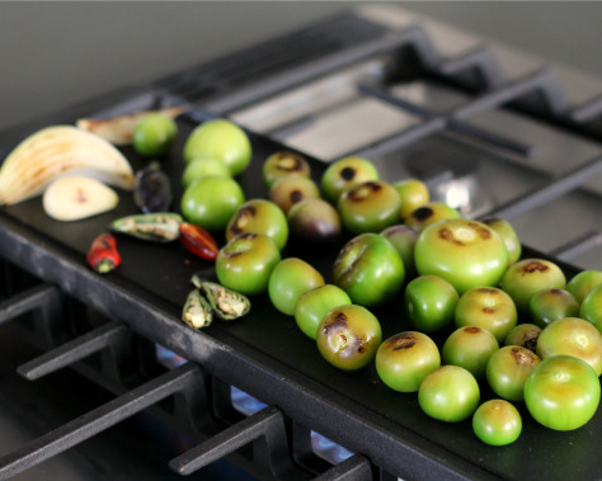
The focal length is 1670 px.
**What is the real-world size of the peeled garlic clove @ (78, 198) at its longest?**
About 0.032 meters

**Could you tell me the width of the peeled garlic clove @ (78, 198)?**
About 0.018 meters

